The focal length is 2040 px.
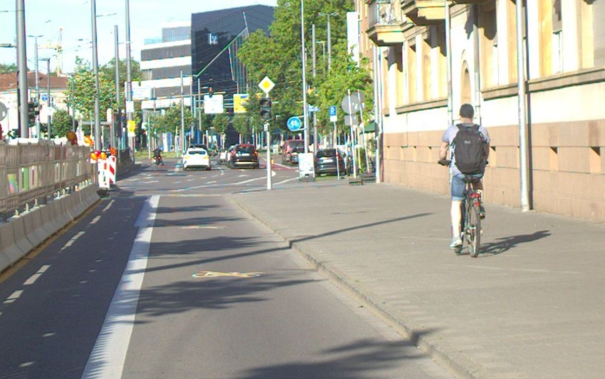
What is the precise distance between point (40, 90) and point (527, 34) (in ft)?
86.9

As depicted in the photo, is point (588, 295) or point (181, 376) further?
point (588, 295)

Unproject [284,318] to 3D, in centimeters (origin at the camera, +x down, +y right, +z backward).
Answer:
(106, -15, -1690)

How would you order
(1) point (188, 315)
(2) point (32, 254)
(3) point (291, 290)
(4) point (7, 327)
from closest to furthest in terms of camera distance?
(4) point (7, 327), (1) point (188, 315), (3) point (291, 290), (2) point (32, 254)

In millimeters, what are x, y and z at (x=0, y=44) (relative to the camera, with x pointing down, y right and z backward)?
(-4309, -9072, -61042)

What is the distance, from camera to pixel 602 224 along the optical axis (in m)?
29.1

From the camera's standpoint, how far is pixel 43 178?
100 feet

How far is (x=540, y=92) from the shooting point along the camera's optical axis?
37.2 meters

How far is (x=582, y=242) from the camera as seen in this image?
25244 mm

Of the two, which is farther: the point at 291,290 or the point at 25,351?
the point at 291,290

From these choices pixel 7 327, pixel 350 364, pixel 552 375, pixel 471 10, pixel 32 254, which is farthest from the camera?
pixel 471 10

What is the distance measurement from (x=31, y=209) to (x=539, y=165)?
11.8m

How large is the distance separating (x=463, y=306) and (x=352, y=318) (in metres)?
0.93

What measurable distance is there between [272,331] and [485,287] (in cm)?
378

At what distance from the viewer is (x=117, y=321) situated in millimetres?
16557

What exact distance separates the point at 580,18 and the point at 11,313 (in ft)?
61.0

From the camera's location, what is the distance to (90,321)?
16581 millimetres

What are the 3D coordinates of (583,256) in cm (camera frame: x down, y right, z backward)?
(73, 310, -2273)

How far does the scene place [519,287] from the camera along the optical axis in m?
18.6

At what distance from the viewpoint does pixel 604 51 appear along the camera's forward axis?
32.8 m

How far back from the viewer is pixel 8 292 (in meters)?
19.6

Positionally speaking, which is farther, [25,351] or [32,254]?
[32,254]

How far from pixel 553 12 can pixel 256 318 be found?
21.0 meters
